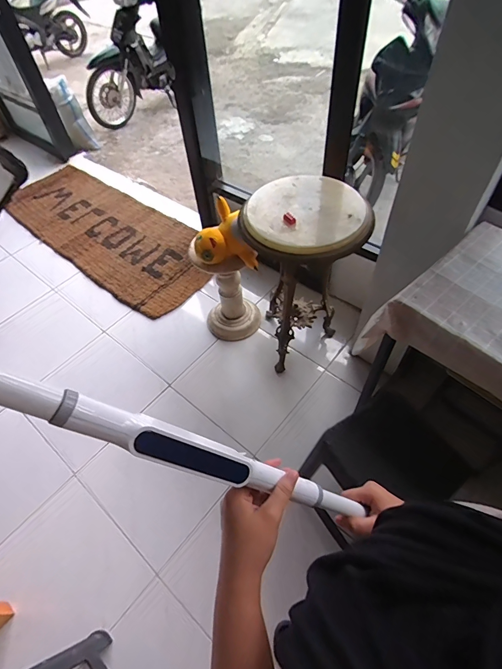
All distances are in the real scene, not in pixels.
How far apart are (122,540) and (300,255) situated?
1125mm

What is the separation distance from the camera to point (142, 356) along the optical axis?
71.06 inches

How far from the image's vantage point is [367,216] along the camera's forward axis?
106.4cm

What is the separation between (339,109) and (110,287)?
140.0cm

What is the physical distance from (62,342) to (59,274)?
44.5 centimetres

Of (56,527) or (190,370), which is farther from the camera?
(190,370)

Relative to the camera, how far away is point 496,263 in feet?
2.91

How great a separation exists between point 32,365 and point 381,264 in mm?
1715

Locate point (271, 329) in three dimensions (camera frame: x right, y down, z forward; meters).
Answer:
(0.099, -0.025, 1.729)

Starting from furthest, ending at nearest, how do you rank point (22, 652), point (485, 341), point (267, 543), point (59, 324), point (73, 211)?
1. point (73, 211)
2. point (59, 324)
3. point (22, 652)
4. point (485, 341)
5. point (267, 543)

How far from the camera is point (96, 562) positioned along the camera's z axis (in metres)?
1.20

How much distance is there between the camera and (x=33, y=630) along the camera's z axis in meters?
1.10

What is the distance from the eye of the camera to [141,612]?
111.2 centimetres

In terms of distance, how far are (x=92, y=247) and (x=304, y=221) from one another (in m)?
1.55

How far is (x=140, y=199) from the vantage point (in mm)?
2439

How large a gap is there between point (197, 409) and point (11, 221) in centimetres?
188.5

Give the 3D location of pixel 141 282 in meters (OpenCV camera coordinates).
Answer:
(-0.601, -0.285, 1.958)

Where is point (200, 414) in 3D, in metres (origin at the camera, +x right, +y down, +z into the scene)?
(-0.209, 0.334, 1.485)

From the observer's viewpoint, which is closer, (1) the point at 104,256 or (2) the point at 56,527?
(2) the point at 56,527

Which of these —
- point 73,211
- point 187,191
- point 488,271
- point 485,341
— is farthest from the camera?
point 187,191

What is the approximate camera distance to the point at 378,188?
2.06 m

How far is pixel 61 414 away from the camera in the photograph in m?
0.28

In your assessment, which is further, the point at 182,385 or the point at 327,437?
the point at 182,385
